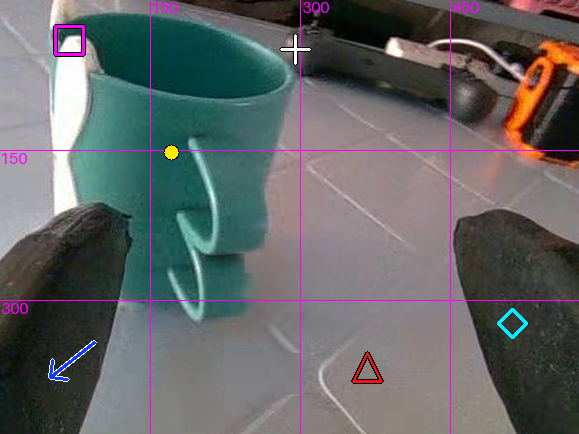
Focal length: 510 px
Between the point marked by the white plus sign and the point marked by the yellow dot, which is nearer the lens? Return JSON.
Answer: {"answer": "point marked by the yellow dot"}
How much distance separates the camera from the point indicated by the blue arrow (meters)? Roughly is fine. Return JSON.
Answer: {"answer_m": 0.06}
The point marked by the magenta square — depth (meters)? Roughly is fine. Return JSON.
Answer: {"answer_m": 0.13}
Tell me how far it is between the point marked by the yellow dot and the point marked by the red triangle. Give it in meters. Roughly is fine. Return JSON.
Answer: {"answer_m": 0.11}
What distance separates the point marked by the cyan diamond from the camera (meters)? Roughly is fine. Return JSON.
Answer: {"answer_m": 0.08}
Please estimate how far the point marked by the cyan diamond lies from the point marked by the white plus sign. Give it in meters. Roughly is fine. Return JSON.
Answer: {"answer_m": 0.41}
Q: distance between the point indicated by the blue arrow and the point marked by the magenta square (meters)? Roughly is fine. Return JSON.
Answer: {"answer_m": 0.10}
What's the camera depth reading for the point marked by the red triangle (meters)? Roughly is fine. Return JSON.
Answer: {"answer_m": 0.20}
